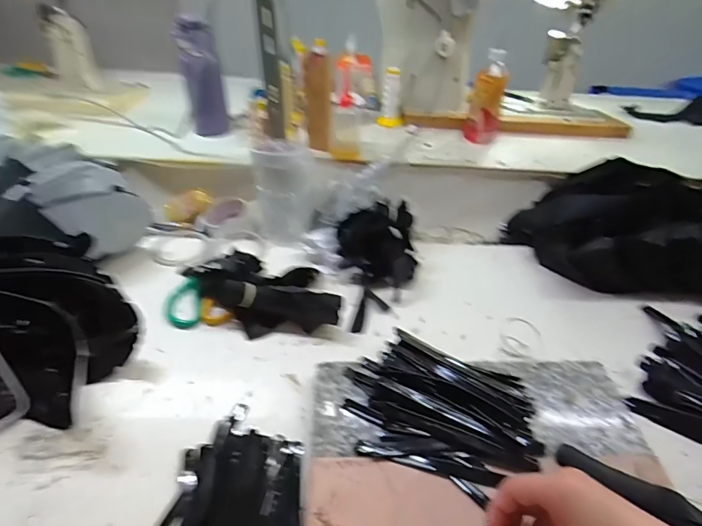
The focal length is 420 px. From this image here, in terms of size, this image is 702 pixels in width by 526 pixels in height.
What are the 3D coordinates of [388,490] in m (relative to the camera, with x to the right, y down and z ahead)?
(0.038, 0.230, 0.423)

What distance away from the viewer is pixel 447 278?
69.6 centimetres

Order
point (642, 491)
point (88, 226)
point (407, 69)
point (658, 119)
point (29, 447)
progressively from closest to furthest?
point (642, 491) < point (29, 447) < point (88, 226) < point (407, 69) < point (658, 119)

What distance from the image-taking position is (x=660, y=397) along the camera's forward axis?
52.8cm

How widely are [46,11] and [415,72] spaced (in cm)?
83.0

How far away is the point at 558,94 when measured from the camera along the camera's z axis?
101.9cm

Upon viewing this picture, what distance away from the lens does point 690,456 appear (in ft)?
1.569

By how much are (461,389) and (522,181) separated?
0.504m

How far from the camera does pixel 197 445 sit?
482mm

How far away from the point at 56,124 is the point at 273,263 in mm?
589

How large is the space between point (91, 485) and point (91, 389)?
0.120 metres

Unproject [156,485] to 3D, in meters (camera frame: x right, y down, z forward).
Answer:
(-0.202, 0.232, 0.448)

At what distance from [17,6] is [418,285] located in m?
1.263

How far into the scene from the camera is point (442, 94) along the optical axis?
38.01 inches

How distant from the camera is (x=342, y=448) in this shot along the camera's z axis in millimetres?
457

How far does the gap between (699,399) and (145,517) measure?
2.135 ft

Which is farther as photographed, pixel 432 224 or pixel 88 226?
pixel 432 224

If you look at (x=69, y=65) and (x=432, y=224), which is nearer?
(x=432, y=224)

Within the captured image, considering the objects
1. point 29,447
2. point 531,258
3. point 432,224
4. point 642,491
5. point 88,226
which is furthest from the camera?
point 432,224

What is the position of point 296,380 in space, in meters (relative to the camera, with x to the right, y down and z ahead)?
(-0.070, 0.151, 0.547)

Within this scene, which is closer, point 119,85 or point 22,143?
point 22,143

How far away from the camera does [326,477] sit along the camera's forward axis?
1.426 feet

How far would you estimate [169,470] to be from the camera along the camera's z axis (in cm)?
46.0
